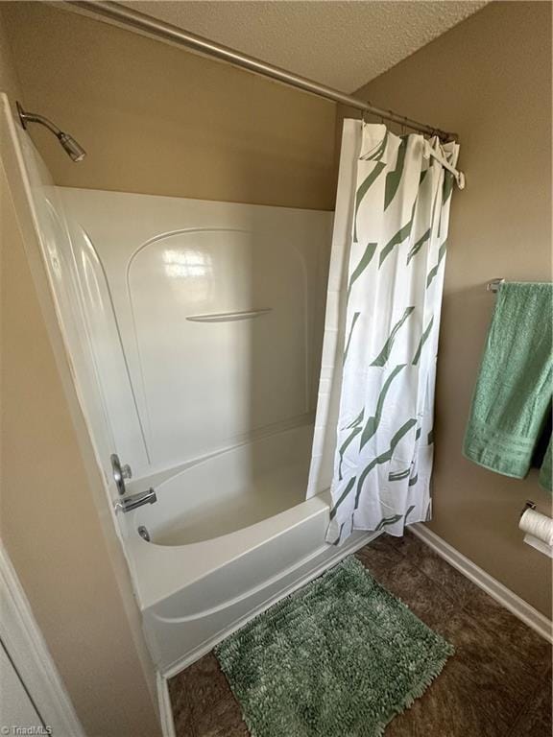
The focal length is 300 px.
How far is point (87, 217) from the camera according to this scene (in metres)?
1.26

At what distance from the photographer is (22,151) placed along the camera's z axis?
677 mm

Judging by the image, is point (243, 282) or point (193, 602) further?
point (243, 282)

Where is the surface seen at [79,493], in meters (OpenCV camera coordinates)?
(-0.38, 0.24, 0.57)

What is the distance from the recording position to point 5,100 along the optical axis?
1.90 ft

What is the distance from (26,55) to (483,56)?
1675mm

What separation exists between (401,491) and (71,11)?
2385mm

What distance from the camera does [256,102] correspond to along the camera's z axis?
4.98 ft

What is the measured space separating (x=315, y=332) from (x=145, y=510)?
1442 mm

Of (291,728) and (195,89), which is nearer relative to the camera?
(291,728)

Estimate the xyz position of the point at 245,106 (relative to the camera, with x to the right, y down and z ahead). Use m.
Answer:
(-0.16, -1.32, 1.49)

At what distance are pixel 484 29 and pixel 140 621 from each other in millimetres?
2351

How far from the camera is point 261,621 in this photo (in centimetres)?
127

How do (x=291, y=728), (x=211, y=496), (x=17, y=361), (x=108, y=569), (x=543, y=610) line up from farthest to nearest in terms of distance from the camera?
(x=211, y=496) > (x=543, y=610) > (x=291, y=728) > (x=108, y=569) > (x=17, y=361)

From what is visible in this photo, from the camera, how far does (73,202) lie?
123 centimetres

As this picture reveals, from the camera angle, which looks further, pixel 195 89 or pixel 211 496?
pixel 211 496

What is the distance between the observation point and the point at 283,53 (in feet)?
4.33

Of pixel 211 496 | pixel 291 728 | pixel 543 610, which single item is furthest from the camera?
pixel 211 496

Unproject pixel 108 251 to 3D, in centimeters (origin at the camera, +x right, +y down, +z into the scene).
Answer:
(-75, -52, 132)

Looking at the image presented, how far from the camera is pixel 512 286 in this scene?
1.03 m

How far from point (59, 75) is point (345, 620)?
248 cm

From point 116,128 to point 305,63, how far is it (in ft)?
3.03

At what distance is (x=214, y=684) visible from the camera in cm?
109
